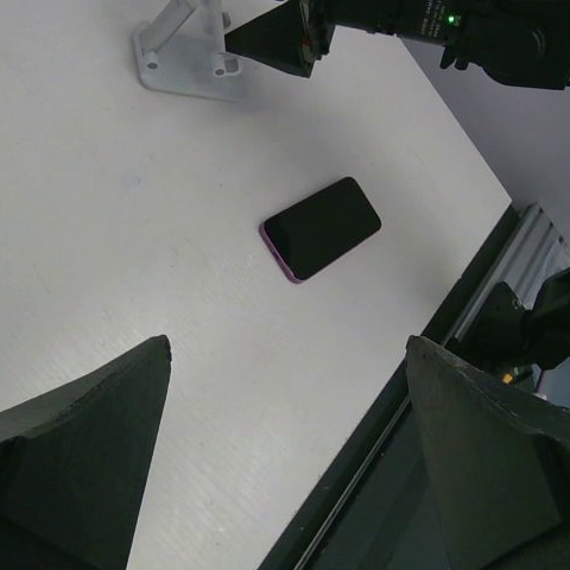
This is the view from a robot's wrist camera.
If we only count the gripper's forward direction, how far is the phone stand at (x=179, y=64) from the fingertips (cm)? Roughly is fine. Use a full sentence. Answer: Projected onto the approach axis, the distance from the fingertips to the phone stand at (x=179, y=64) comes to 37 cm.
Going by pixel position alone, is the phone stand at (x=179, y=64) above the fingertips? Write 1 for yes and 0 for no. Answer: 1.
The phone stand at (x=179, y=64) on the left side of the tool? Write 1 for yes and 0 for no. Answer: 1
